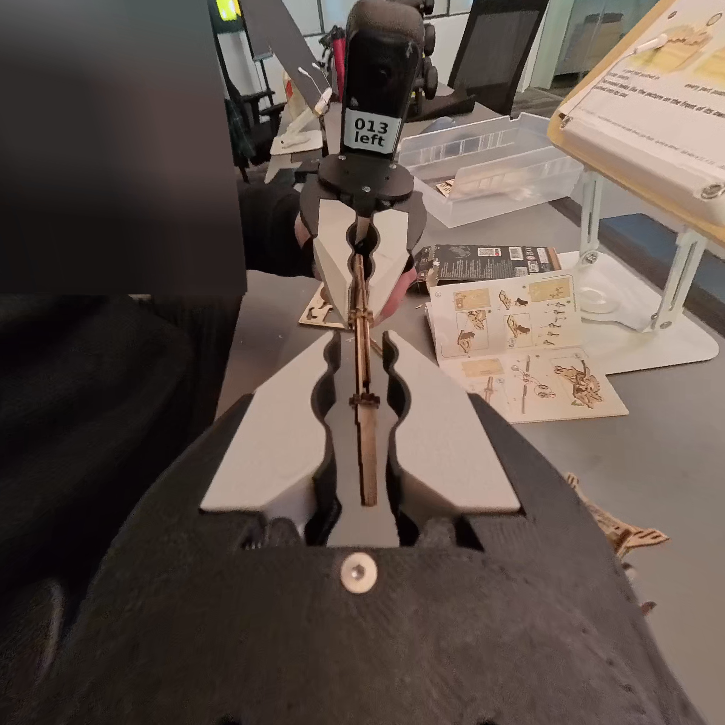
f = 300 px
the depth at the small cross-shaped collar at (x=364, y=400)?
Approximately 133 mm.
Determine the additional camera distance of the instruction sheet at (x=522, y=345) over the spot at (x=377, y=285).
Approximately 169 mm.
quick q: the spot at (x=683, y=598) farther from cam than the spot at (x=110, y=636)? Return a boolean.
true
